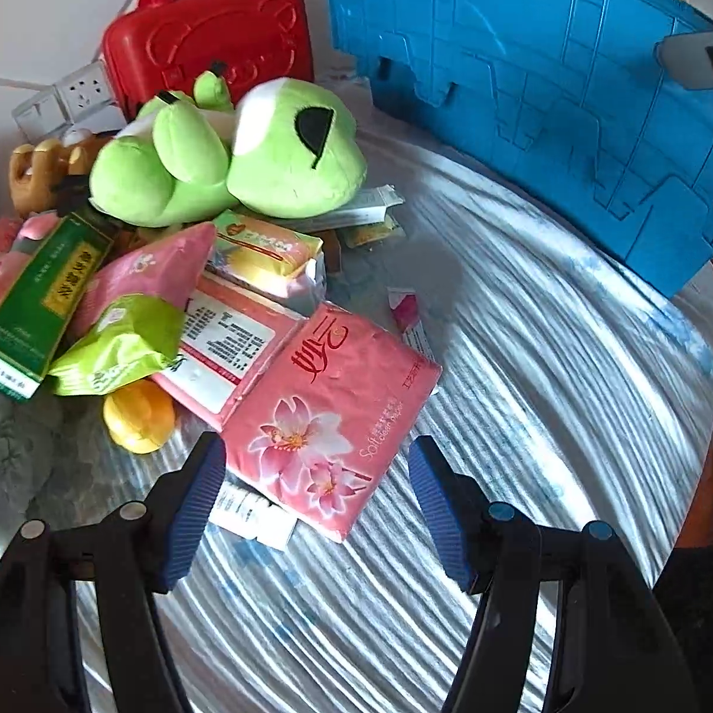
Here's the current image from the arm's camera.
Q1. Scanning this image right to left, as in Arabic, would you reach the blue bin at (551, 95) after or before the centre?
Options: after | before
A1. before

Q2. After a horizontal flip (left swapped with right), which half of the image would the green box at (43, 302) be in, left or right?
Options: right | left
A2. right

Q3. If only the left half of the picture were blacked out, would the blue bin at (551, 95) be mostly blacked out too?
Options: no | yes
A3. no

